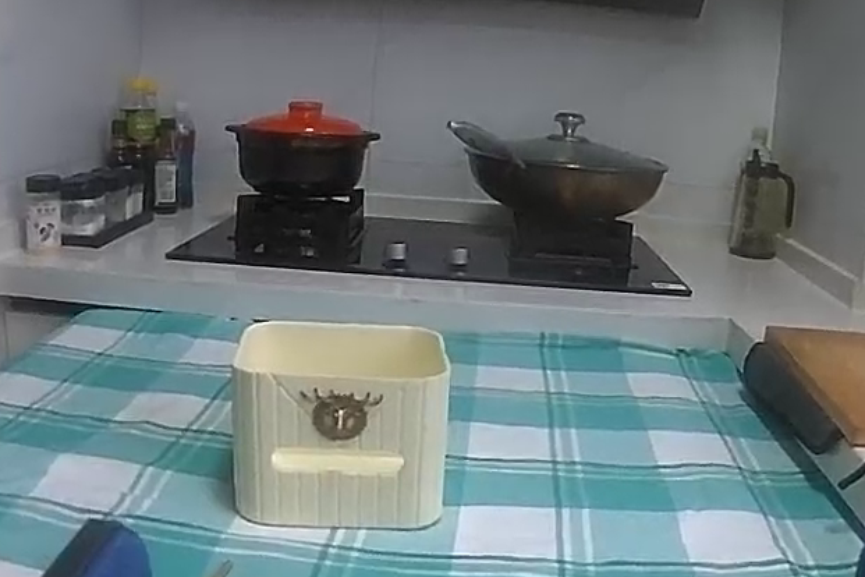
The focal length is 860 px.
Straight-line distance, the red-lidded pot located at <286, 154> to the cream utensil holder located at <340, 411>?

75.3 cm

